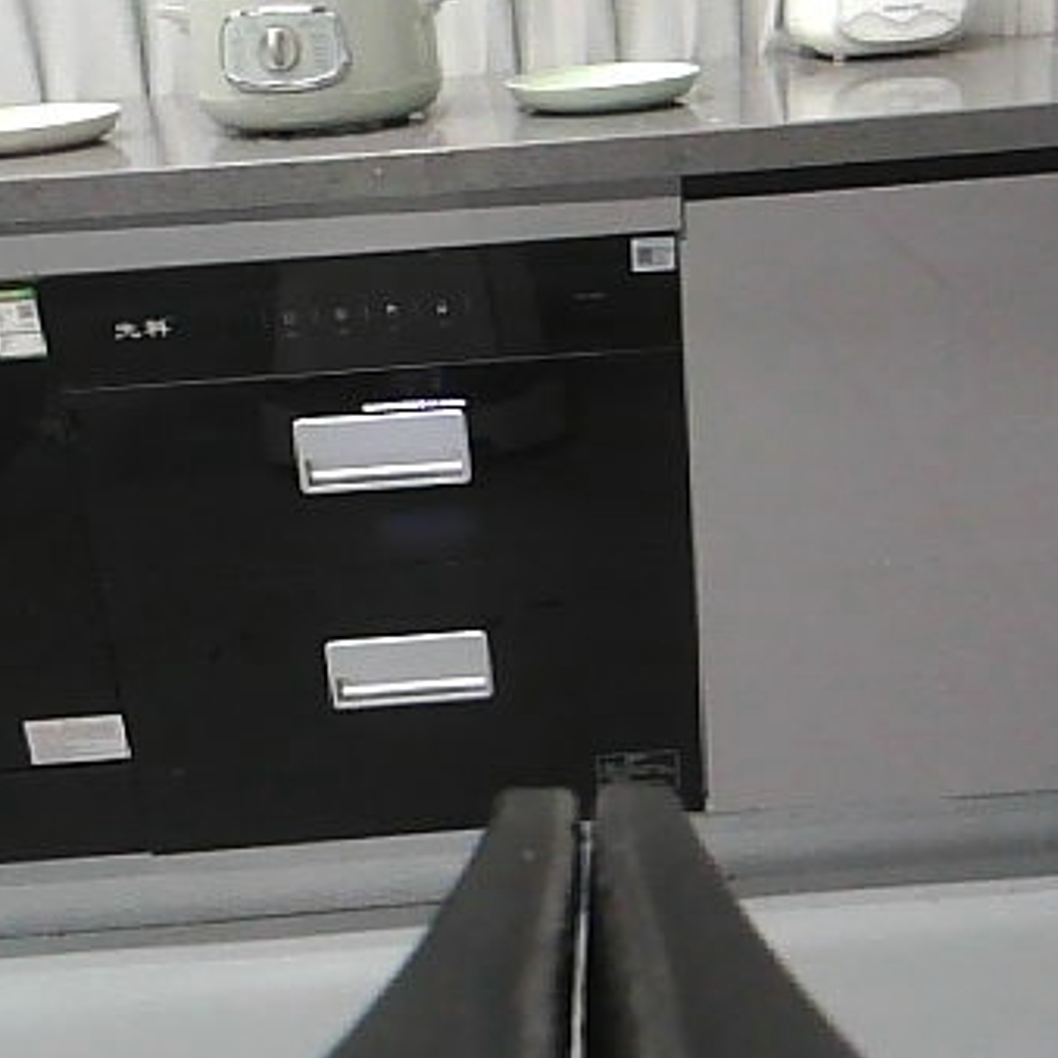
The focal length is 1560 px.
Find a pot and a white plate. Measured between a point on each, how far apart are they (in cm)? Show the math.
Pot: at (323, 51), depth ≈ 144.5 cm
White plate: at (45, 126), depth ≈ 149.0 cm
Difference across the image ≈ 27.6 cm
Depth difference = 149.0 - 144.5 = 4.5 cm
Total distance = sqrt(difference across the image^2 + depth difference^2) = sqrt(27.6^2 + 4.5^2) = 28.0 cm
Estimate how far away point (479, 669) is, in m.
1.592
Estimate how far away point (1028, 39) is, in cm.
187.9
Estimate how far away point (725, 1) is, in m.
1.938
